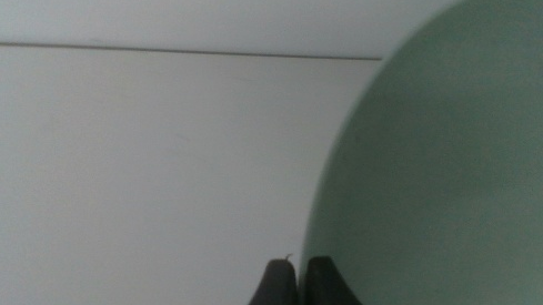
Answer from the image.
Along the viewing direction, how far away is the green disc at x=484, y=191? about 16.3cm
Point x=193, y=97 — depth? about 31.0cm
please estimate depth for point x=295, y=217 about 29.2cm
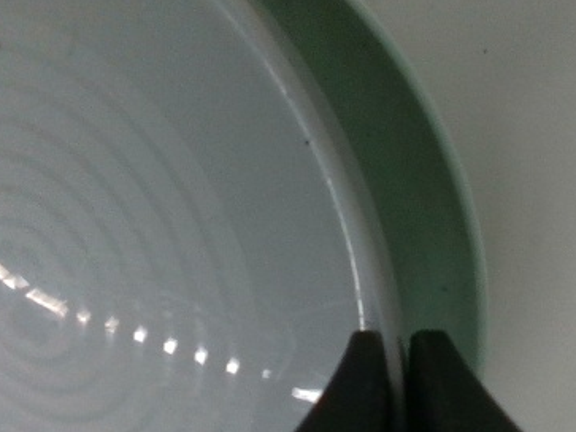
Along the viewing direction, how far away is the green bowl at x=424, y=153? about 15.3cm
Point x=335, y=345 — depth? about 14.2cm
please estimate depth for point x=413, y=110 about 15.2cm
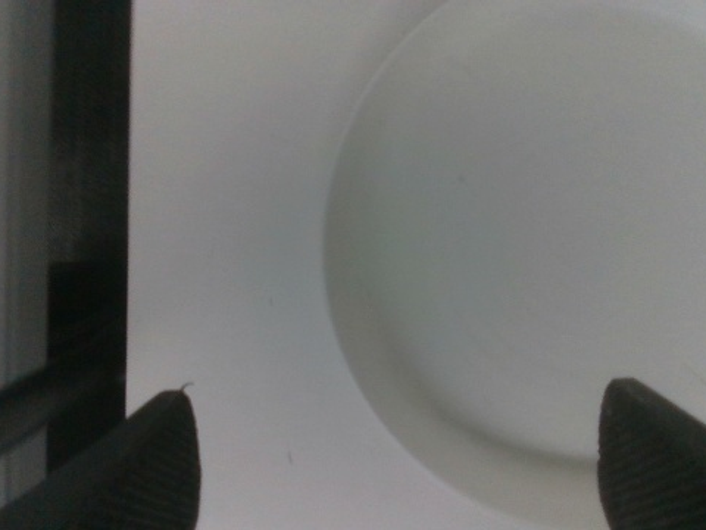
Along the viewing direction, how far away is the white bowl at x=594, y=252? about 22.1cm
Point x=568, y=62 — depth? about 21.4cm
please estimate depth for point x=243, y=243 about 22.9cm
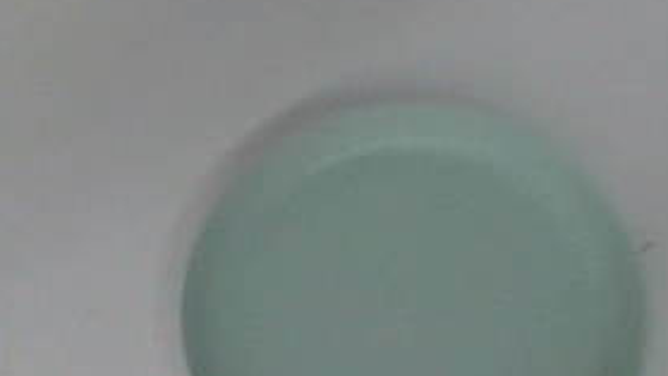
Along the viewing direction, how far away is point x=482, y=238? about 46.5cm
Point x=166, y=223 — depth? about 47.8cm
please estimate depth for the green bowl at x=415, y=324 about 44.5cm
